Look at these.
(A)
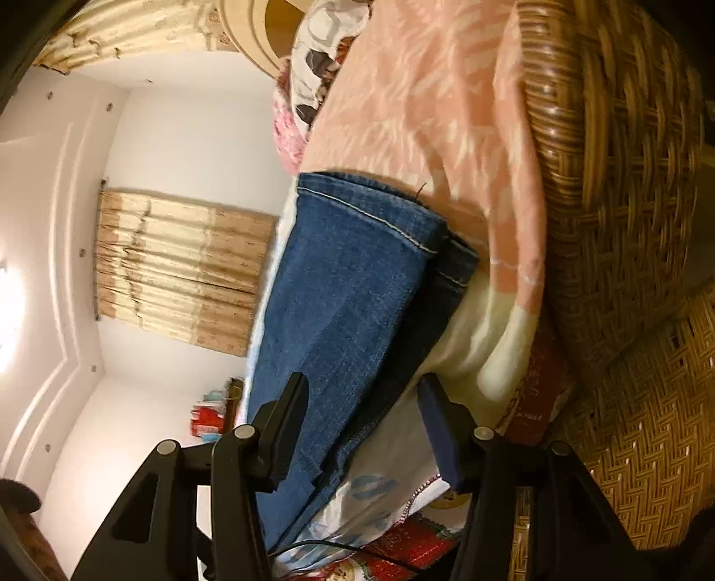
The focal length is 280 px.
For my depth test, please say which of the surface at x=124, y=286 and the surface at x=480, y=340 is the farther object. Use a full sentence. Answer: Checking the surface at x=124, y=286 against the surface at x=480, y=340, the farther from the camera turns out to be the surface at x=124, y=286.
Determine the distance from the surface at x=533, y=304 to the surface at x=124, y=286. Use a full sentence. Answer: The vector from the surface at x=533, y=304 to the surface at x=124, y=286 has a length of 3.32 m.
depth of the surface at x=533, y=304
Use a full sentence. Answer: Along the camera's viewing axis, the surface at x=533, y=304 is 0.08 m out.
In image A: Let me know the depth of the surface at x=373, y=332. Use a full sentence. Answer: The camera is separated from the surface at x=373, y=332 by 0.12 m.
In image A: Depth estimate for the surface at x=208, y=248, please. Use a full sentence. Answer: Seen from the camera, the surface at x=208, y=248 lies at a depth of 2.26 m.
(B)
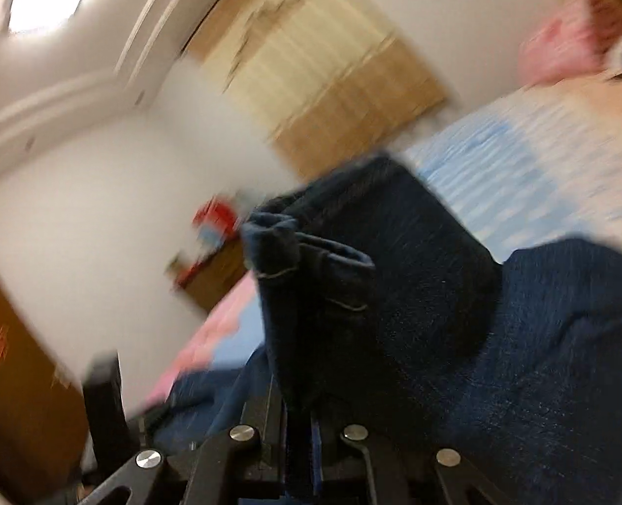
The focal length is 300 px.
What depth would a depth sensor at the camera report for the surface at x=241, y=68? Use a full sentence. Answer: The distance between the lens and the surface at x=241, y=68 is 2.32 m.
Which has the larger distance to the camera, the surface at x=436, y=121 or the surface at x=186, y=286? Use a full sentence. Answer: Between the surface at x=436, y=121 and the surface at x=186, y=286, the one lying at greater depth is the surface at x=186, y=286.
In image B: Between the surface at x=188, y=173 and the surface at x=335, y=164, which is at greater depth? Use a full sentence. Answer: Of the surface at x=188, y=173 and the surface at x=335, y=164, the one farther from the camera is the surface at x=188, y=173.
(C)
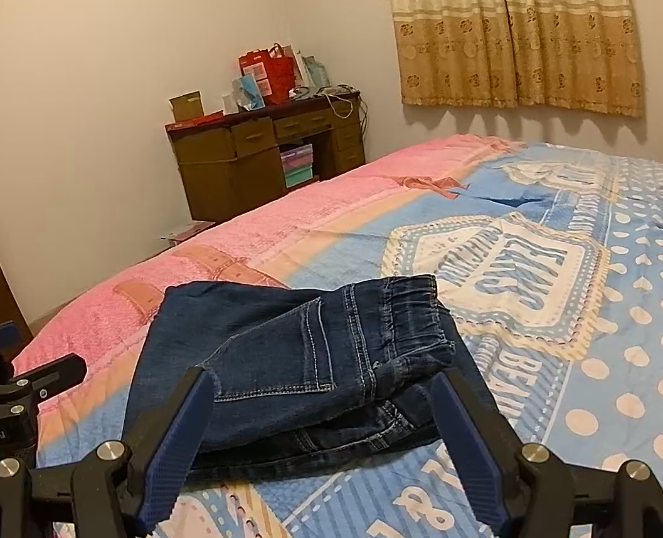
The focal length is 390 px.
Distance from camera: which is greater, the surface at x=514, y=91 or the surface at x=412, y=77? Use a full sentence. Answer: Seen from the camera, of the surface at x=514, y=91 and the surface at x=412, y=77 the further one is the surface at x=412, y=77.
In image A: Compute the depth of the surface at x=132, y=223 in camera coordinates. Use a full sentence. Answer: Along the camera's viewing axis, the surface at x=132, y=223 is 1.92 m out.
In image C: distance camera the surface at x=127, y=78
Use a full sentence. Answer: The surface at x=127, y=78 is at a depth of 1.75 m.
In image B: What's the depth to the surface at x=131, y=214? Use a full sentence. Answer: The depth of the surface at x=131, y=214 is 2.41 m.
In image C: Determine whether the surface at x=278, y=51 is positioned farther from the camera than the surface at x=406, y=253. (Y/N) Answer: Y
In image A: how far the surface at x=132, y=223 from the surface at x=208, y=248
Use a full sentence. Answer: The straight-line distance between the surface at x=132, y=223 and the surface at x=208, y=248 is 0.94 m.
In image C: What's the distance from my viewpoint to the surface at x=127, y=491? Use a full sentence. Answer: Relative to the camera, the surface at x=127, y=491 sits at a depth of 0.07 m.
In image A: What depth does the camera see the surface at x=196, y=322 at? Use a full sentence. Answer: Judging by eye, the surface at x=196, y=322 is 2.52 m from the camera.
